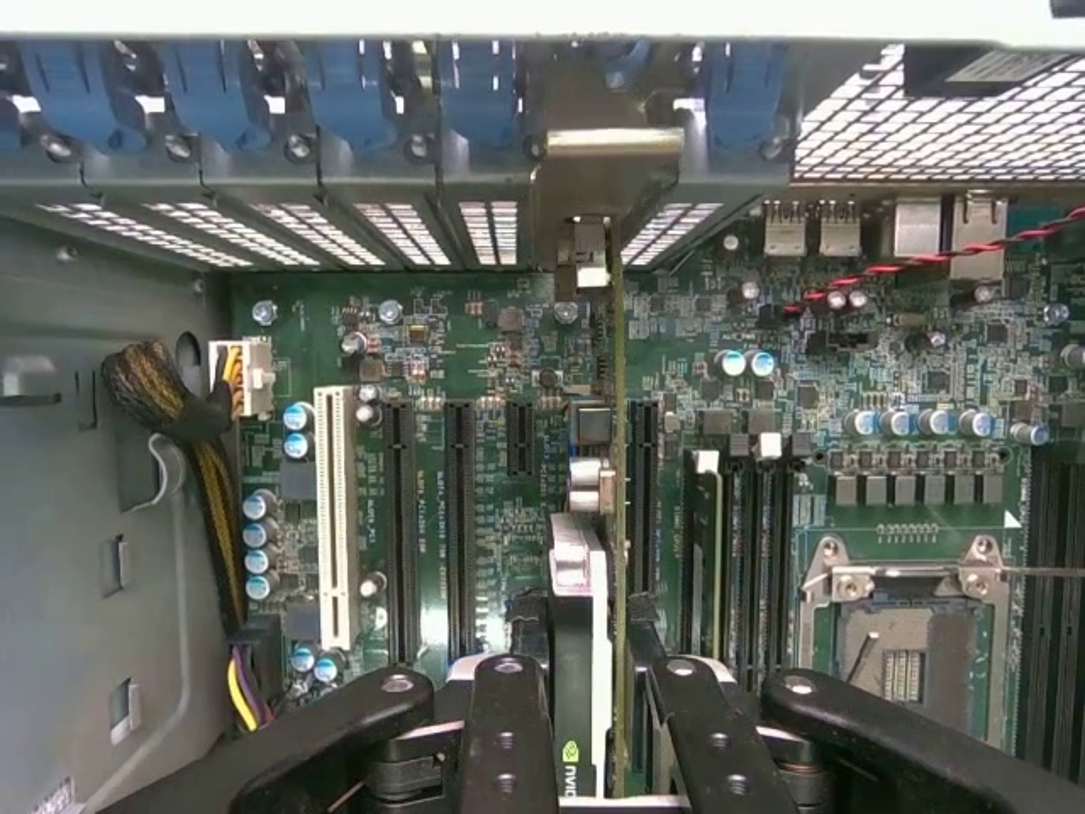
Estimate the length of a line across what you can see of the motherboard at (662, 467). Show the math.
Actual size ≈ 27.5 cm
Edge pixels: (241, 441), (1029, 491)
Apparent size = sqrt((1029 - 241)^2 + (491 - 441)^2) = 790 px
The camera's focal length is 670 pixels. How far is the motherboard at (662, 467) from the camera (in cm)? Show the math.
Distance from the camera = focal length * actual size / apparent size = 670 * 27.5 / 790 = 23.3 cm
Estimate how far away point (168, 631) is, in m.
0.193
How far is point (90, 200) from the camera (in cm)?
12.3
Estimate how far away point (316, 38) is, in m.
0.074
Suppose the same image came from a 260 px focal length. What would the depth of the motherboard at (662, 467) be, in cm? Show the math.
Distance from the camera = focal length * actual size / apparent size = 260 * 27.5 / 790 = 9.1 cm
